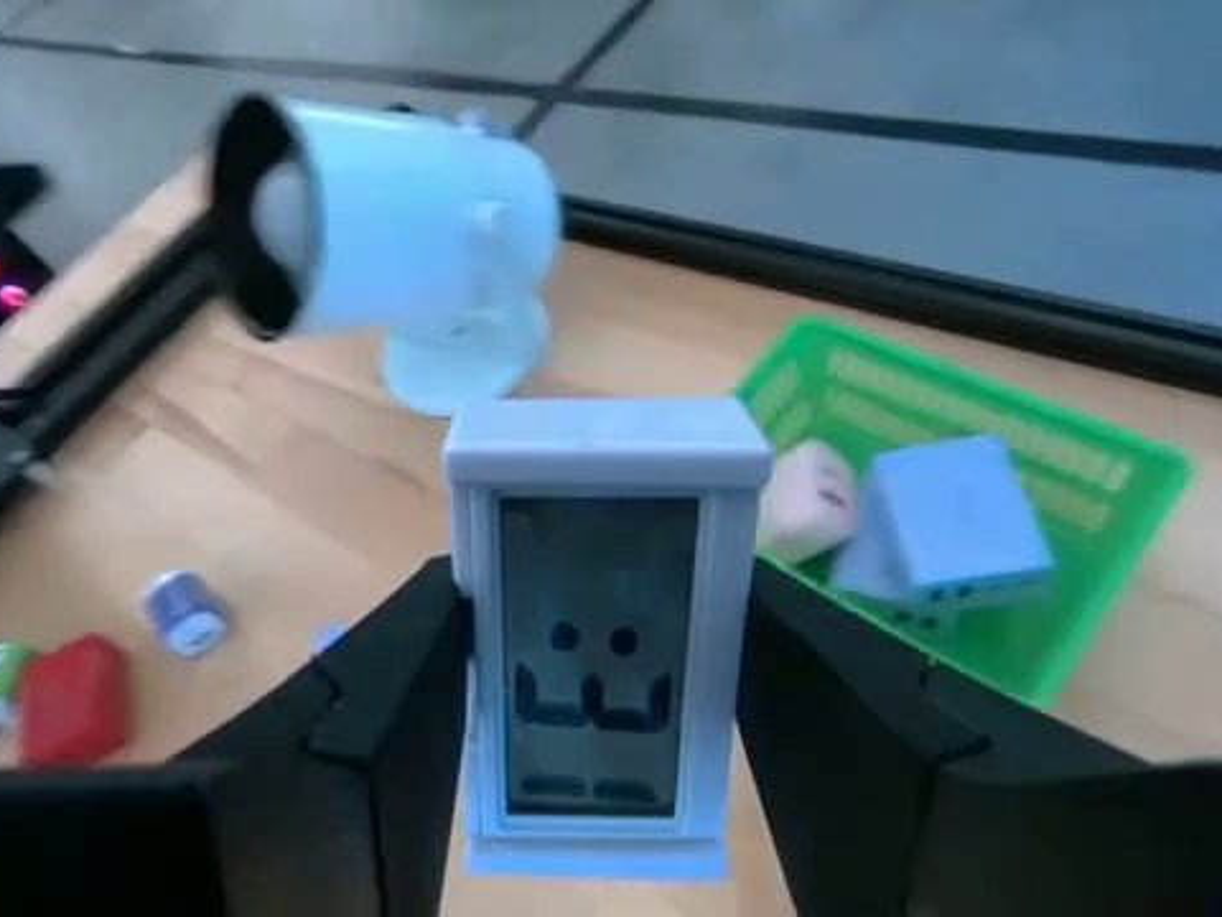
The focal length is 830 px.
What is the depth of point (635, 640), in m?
0.098
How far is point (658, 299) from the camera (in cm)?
47.6
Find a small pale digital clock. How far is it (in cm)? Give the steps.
Position in the image: (609, 485)
Opposite edges: (477, 640), (739, 637)
Span in pixels = sqrt((739 - 477)^2 + (640 - 637)^2) = 262 px
Real span ≈ 3.0 cm
Depth = focal length * real span / span in pixels = 830 * 3.0 / 262 = 9.5 cm
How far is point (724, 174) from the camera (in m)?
1.813
